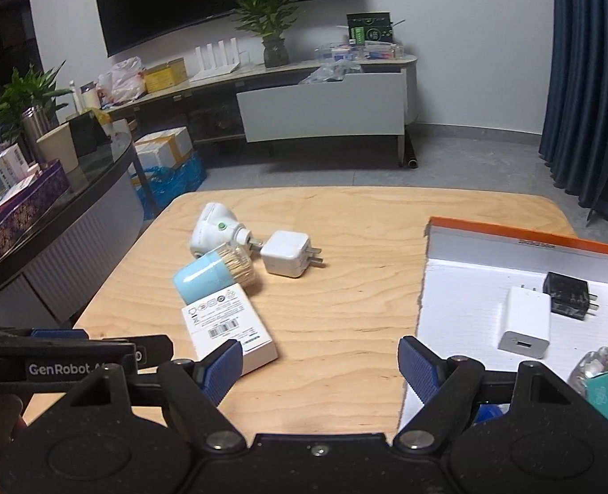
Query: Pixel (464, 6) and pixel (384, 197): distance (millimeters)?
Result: Best guess: 1232 millimeters.
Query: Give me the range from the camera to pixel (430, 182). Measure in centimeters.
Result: Pixel (430, 182) sits about 110.5 centimeters away.
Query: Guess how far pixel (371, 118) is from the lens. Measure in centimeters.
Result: 102.2 centimeters or so.
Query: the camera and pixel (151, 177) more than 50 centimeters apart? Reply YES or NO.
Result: YES
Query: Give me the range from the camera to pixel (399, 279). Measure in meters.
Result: The camera is 0.280 meters from pixel (399, 279).
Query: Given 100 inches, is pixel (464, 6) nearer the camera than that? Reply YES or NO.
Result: YES
